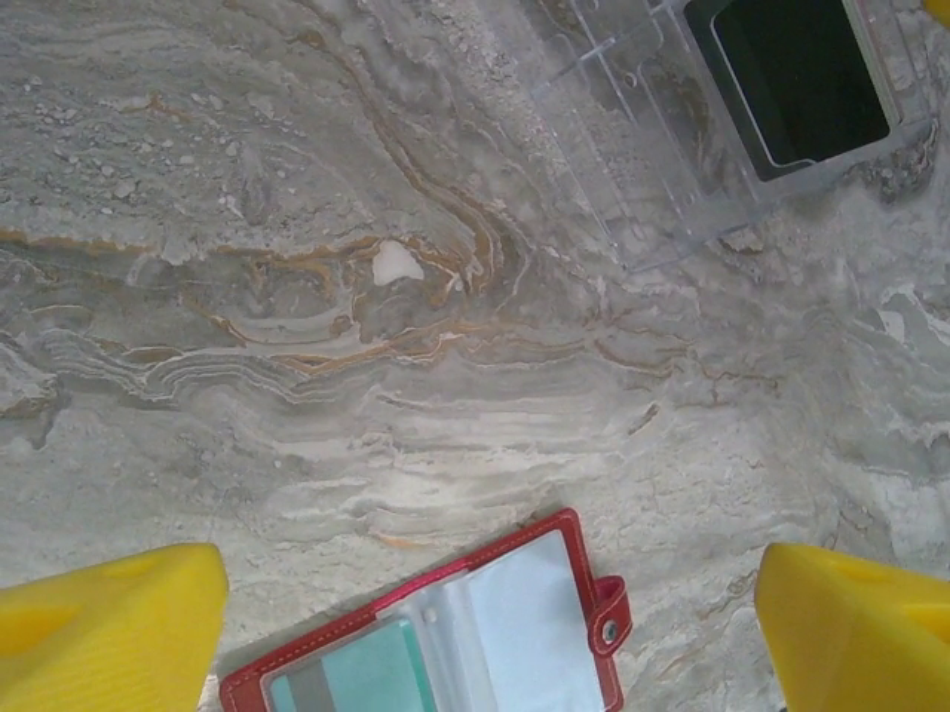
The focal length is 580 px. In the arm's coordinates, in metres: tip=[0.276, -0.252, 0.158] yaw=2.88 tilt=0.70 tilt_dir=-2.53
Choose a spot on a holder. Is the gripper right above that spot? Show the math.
Holder: pixel (572, 556)
Going straight down, the gripper lands at: (309, 473)
Error right in the picture ≈ 0.119 m
Error up in the picture ≈ -0.045 m
Picture right, in the arm's axes = (cos(yaw), sin(yaw)) = (cos(2.88), sin(2.88)) = (-0.966, 0.259)
Picture up, in the arm's axes = (-sin(yaw), cos(yaw)) = (-0.259, -0.966)
Move = error right × picture right + error up × picture up = 0.119 × (-0.966, 0.259) + (-0.045) × (-0.259, -0.966) = (-0.103, 0.074) m
New position = tip + move = (0.276, -0.252) + (-0.103, 0.074) = (0.173, -0.178) m
Distance to move = √((-0.103)² + 0.074²) = 0.127 m
Lined up (within 0.02 m)? 0.127 ≥ 0.02, so no
